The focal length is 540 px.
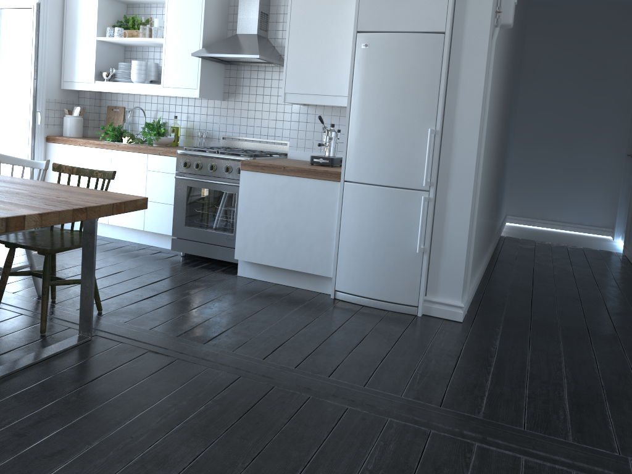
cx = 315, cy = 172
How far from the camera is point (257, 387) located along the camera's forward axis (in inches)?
94.4

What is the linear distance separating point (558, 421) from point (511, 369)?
500 millimetres

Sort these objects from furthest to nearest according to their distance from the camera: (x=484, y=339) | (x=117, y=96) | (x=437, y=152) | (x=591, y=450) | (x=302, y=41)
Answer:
1. (x=117, y=96)
2. (x=302, y=41)
3. (x=437, y=152)
4. (x=484, y=339)
5. (x=591, y=450)

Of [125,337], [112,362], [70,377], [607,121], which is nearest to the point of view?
[70,377]

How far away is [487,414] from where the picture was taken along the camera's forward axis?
7.63 feet

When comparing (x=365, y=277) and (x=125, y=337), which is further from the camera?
(x=365, y=277)

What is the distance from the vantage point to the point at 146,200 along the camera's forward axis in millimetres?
2888

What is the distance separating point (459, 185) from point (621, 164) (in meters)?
5.04

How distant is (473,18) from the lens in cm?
337

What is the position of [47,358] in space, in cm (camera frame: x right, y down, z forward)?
(-124, 86, 252)

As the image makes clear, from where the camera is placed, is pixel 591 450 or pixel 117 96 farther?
pixel 117 96

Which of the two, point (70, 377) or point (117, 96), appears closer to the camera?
point (70, 377)

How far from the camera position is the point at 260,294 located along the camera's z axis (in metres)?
3.68

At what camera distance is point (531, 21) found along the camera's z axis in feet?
25.2

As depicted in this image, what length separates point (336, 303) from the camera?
143 inches

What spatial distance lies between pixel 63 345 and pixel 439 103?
2490mm

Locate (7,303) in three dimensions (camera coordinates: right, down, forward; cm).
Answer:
(-179, 76, 314)

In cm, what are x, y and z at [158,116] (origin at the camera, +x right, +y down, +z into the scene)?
(-153, -54, 526)

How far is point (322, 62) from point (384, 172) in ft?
3.39

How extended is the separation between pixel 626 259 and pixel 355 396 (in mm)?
4799

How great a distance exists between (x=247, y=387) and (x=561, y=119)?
6607 mm

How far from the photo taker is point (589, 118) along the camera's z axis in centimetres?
744

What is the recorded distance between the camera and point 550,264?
537 centimetres
